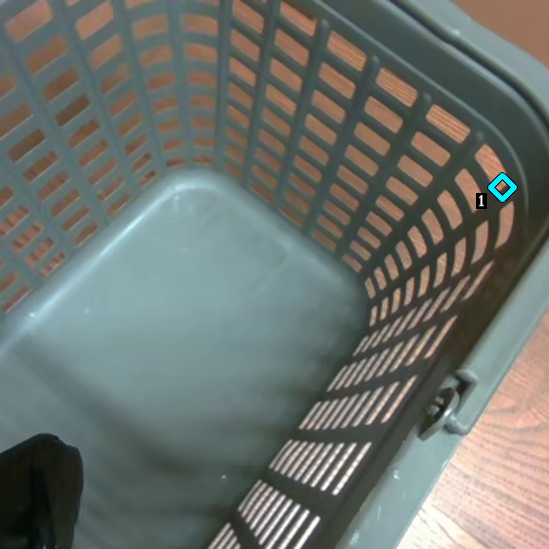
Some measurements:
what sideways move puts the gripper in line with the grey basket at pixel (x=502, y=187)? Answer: 9.9 centimeters right
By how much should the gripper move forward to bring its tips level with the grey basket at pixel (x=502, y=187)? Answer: 19.5 centimeters
